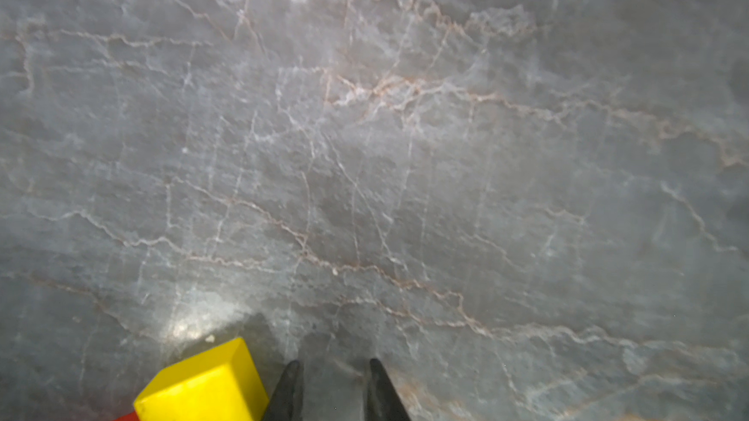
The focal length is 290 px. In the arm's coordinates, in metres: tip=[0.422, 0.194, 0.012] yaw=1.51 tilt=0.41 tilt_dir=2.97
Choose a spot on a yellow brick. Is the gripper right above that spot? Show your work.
Yellow brick: at (202, 406)
Spot straight below the gripper: (336, 369)
Gap right in the image ≈ -0.039 m
Gap up in the image ≈ 0.000 m
Image right, in the arm's axes = (cos(yaw), sin(yaw)) = (cos(1.51), sin(1.51)) = (0.061, 0.998)
Image up, in the arm's axes = (-sin(yaw), cos(yaw)) = (-0.998, 0.061)
Move = gap right * image right + gap up * image up = -0.039 * (0.061, 0.998) + 0.000 * (-0.998, 0.061) = (-0.002, -0.039) m
Goal = tip + move = (0.422, 0.194) + (-0.002, -0.039) = (0.420, 0.155) m
Distance to move = sqrt((-0.002)^2 + (-0.039)^2) = 0.039 m
Lined up (within 0.02 m)? 0.039 >= 0.02, so no
